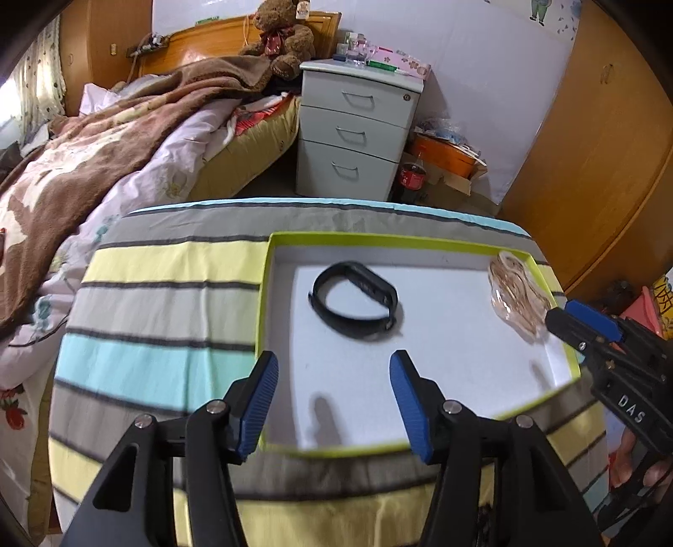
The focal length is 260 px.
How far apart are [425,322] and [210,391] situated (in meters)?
0.168

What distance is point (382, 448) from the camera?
0.115m

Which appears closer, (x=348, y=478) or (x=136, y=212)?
(x=348, y=478)

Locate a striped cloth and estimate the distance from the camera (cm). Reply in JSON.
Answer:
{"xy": [168, 303], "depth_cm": 17.9}

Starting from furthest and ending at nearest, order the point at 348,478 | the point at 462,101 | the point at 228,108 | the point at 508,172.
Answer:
the point at 508,172
the point at 462,101
the point at 228,108
the point at 348,478

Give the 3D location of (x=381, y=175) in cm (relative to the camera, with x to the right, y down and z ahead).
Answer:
(18.1, -42.2, 88.3)

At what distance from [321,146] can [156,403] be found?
94.2 centimetres

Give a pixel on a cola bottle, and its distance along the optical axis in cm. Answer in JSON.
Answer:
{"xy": [413, 179], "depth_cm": 93.3}

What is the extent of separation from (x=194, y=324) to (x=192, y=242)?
0.087 m

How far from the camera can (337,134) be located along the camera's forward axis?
79.8cm

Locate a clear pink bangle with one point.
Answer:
[515, 297]

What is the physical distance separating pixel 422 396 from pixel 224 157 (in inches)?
27.89

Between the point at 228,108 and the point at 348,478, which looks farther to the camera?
the point at 228,108

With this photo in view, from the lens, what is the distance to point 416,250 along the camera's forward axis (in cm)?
21.8

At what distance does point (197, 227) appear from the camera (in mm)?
227

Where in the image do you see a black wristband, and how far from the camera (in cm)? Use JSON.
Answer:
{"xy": [356, 301], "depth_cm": 20.1}

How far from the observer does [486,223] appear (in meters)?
0.301

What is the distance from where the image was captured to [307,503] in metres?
0.117

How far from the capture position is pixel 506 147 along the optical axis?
940 mm

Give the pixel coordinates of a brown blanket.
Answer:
(105, 147)

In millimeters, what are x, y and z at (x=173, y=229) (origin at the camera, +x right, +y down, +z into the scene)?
(-163, -62, 224)

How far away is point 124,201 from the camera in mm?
320

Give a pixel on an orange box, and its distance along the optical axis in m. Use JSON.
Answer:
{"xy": [446, 154], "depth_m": 0.916}
